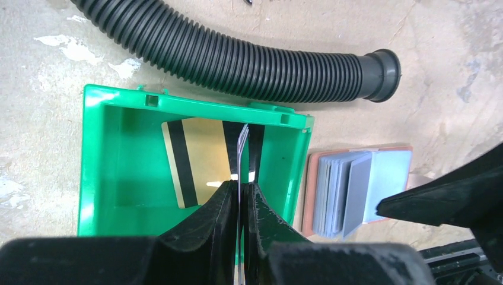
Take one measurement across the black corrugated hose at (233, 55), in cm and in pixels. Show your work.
Actual span ≈ 25.9 cm
Edges: (95, 25), (394, 90)
Span in the image = √((394 - 95)² + (90 - 25)²) = 306 px
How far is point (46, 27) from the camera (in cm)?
18.7
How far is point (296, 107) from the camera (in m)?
0.271
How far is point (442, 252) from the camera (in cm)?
42.6
